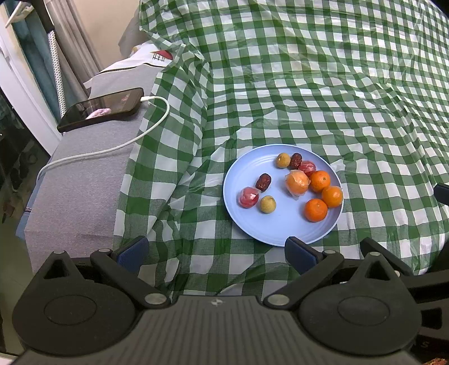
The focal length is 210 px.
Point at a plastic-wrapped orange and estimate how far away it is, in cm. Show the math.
Position in the image: (297, 182)
Edge pixels: (288, 173), (305, 192)
Apparent span = √((305 - 288)² + (192 - 173)²) = 25 px
Physical span ≈ 4.0 cm
Depth = focal length · physical span / apparent span = 210 · 4.0 / 25 = 33.6 cm
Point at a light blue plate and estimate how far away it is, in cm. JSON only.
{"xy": [252, 174], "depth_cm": 36.4}
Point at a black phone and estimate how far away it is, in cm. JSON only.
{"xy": [102, 109], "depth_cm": 28.7}
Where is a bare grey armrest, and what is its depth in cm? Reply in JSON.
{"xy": [81, 179], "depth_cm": 22.0}
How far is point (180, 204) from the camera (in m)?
0.35
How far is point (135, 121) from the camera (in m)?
0.29
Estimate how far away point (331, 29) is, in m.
0.45
